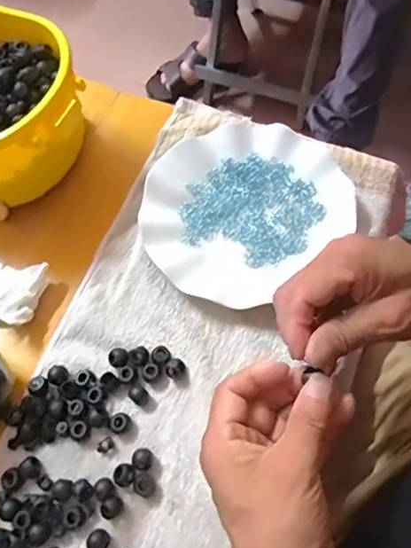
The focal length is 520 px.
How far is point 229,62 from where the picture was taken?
3.911 feet

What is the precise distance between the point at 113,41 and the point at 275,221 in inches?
60.85

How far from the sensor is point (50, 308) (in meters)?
0.456

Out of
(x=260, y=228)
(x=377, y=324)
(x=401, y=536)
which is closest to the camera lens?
(x=377, y=324)

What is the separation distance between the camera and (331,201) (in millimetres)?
447

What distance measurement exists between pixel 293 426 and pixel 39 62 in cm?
38.7

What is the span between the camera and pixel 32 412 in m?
0.402

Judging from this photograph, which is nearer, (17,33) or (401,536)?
(401,536)

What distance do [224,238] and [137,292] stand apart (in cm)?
8.9

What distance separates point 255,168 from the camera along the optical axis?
0.480 meters

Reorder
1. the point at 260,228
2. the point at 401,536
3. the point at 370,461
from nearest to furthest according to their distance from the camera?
the point at 401,536
the point at 370,461
the point at 260,228

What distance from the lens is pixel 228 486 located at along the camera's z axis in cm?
28.9

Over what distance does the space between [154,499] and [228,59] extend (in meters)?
1.055

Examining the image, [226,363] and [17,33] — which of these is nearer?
[226,363]

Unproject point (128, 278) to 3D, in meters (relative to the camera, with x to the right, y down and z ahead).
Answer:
(-0.065, 0.004, 0.448)

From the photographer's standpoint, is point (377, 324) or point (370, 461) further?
point (370, 461)

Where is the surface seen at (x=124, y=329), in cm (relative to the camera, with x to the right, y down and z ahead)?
(-6.5, 4.5, 42.7)

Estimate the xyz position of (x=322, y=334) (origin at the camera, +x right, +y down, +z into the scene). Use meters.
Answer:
(0.072, 0.037, 0.314)

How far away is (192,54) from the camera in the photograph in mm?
1176

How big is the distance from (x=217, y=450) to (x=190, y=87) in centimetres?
100.3

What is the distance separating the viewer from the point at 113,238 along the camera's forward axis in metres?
0.463

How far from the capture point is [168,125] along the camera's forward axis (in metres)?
0.524

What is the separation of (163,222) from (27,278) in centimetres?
12.4
